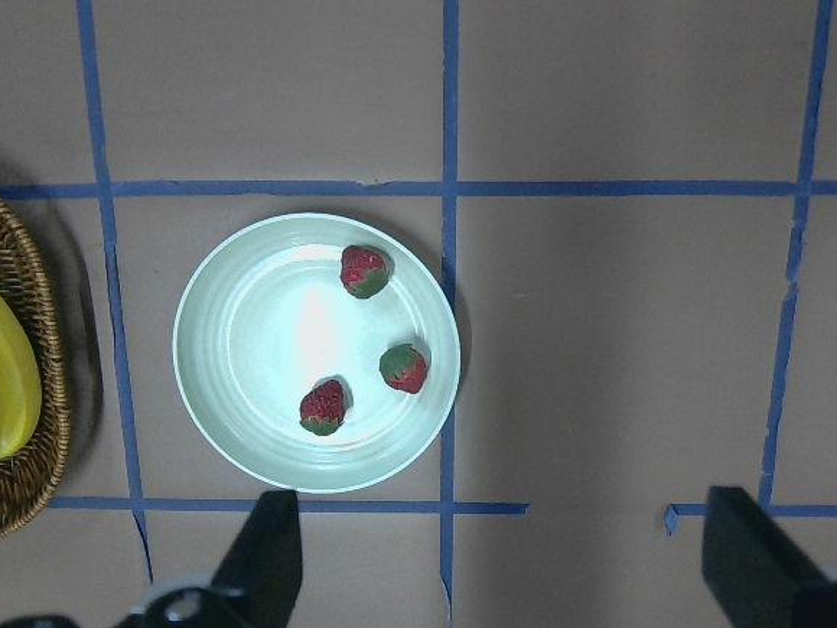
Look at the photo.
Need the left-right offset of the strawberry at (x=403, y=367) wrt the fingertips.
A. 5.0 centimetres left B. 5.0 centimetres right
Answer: A. 5.0 centimetres left
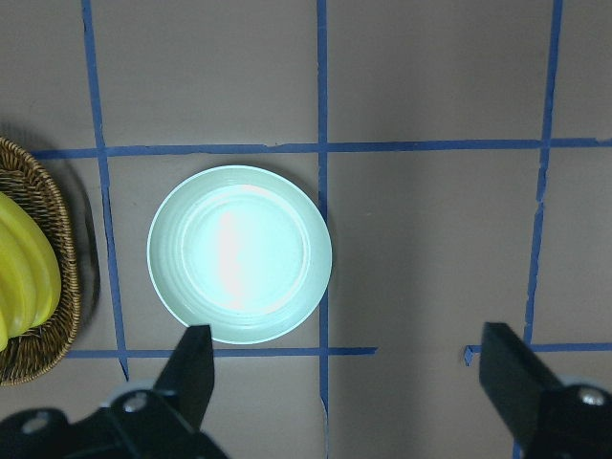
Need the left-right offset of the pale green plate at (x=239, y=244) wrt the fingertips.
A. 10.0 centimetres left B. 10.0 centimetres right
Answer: A. 10.0 centimetres left
